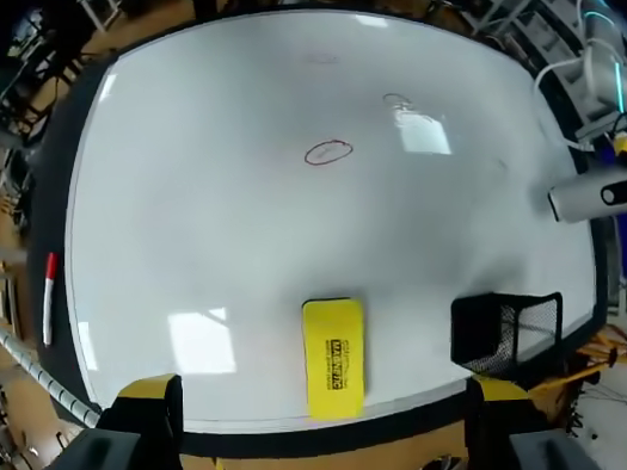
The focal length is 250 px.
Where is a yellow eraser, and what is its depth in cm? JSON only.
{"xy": [332, 322], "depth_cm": 20.1}
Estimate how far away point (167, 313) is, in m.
0.211
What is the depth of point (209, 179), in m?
0.220
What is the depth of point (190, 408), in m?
0.210
